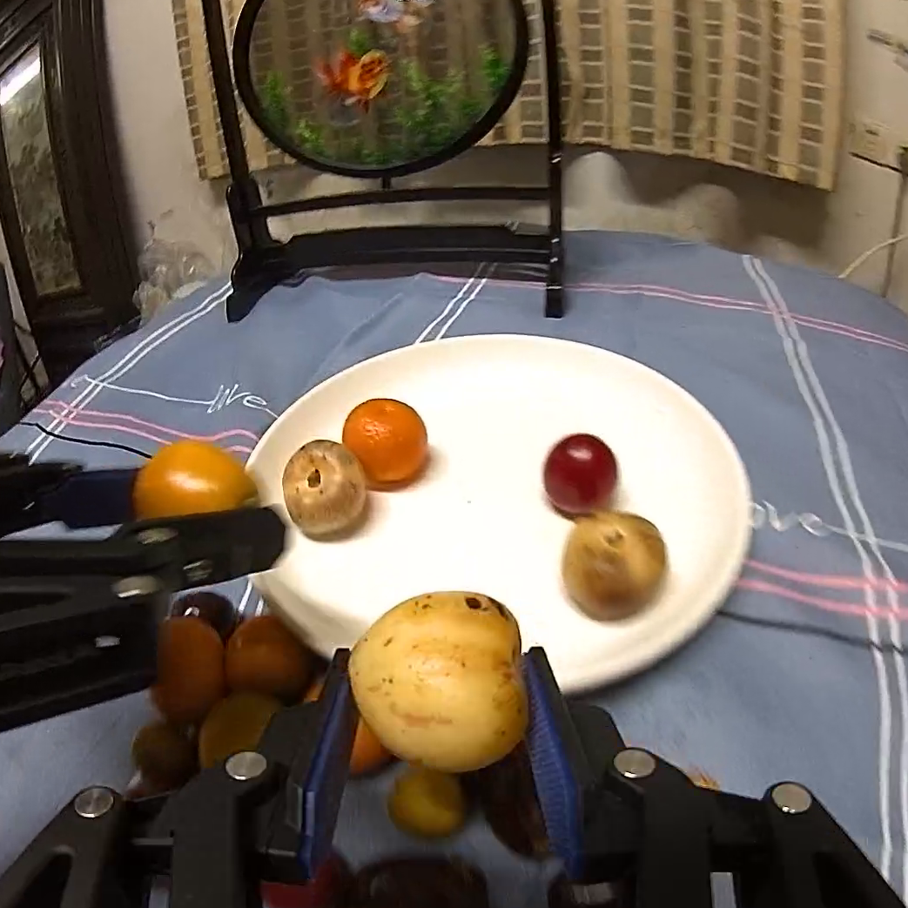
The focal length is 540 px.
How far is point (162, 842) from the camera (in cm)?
6.0
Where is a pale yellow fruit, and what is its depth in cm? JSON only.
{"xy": [433, 673], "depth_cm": 9.2}
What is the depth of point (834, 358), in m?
0.346
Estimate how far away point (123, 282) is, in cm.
125.5
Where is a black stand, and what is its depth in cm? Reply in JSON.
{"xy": [264, 264], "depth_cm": 53.9}
